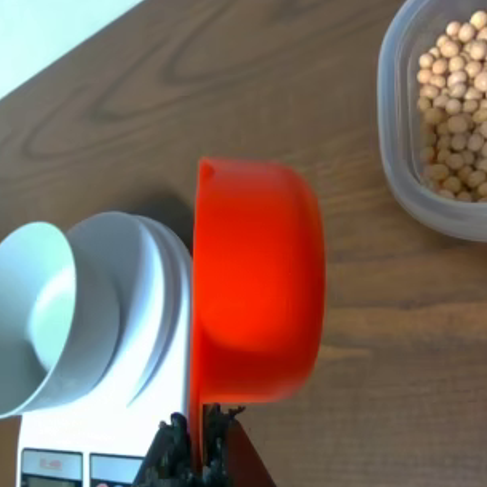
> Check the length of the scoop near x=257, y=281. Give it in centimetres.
Approx. 4.7 cm
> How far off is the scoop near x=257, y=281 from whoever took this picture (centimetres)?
Approx. 9.1 cm
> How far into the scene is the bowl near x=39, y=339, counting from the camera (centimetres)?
Approx. 35.9 cm
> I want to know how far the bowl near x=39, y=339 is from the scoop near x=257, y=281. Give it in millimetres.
Approx. 295 mm
